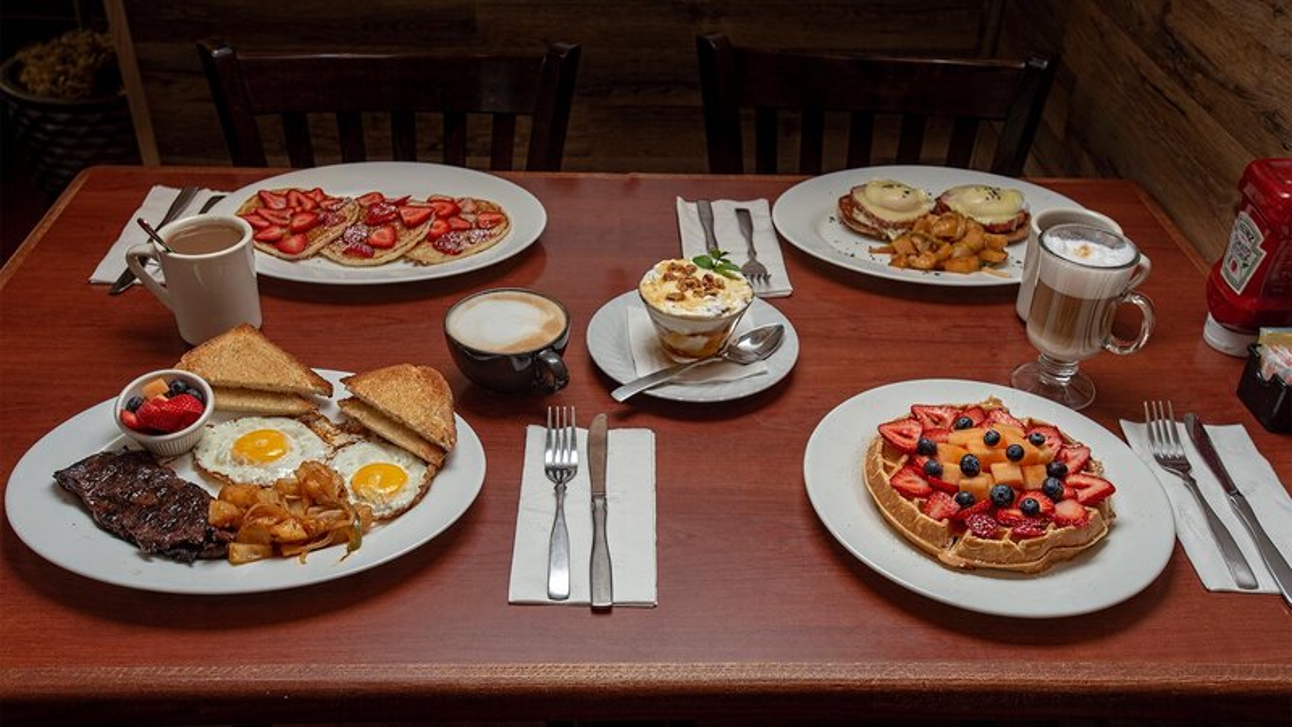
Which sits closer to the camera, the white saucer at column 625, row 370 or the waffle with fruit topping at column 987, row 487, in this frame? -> the waffle with fruit topping
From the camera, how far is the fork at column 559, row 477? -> 110.0 cm
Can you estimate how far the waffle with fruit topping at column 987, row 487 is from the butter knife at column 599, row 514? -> 27.2 cm
